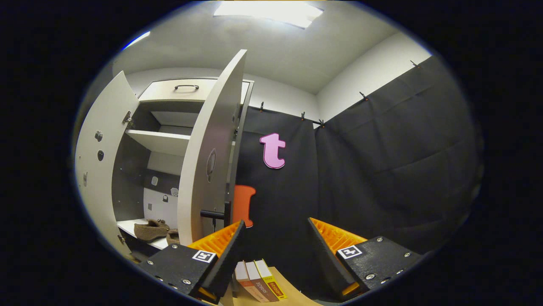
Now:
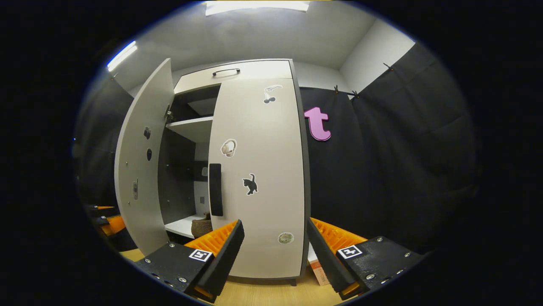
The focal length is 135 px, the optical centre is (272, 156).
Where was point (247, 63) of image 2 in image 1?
[208, 81]
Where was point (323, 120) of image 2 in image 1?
[279, 148]
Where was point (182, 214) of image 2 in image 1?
[131, 216]
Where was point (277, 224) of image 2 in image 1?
hidden
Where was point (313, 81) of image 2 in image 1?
[283, 105]
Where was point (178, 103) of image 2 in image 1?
[142, 111]
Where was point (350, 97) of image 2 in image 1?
[315, 125]
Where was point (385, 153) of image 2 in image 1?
[339, 187]
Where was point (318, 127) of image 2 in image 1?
[272, 154]
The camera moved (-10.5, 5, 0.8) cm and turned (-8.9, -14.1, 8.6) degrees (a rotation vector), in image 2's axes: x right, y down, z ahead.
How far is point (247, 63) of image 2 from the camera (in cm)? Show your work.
Match in image 1: (208, 81)
Lens distortion: too large to triangulate
Depth: about 43.9 cm
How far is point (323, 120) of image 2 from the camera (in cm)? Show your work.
Match in image 1: (279, 148)
Lens distortion: too large to triangulate
Depth: about 90.1 cm
